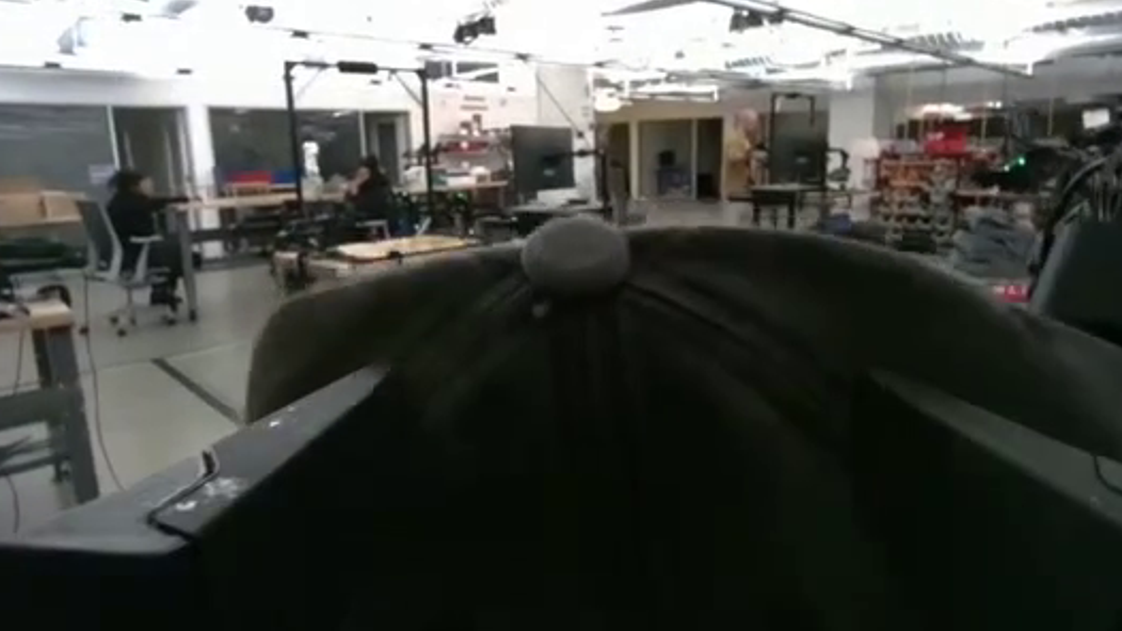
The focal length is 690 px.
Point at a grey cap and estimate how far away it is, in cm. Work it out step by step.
Pixel: (574, 252)
Opposite edges: (521, 255), (630, 255)
Size in pixels = 630 − 521 = 109 px
Real size ≈ 1.6 cm
Depth = focal length × real size / size in pixels = 690 × 1.6 / 109 = 10.1 cm
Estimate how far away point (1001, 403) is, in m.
0.097
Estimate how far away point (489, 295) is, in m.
0.104
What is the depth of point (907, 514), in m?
0.092
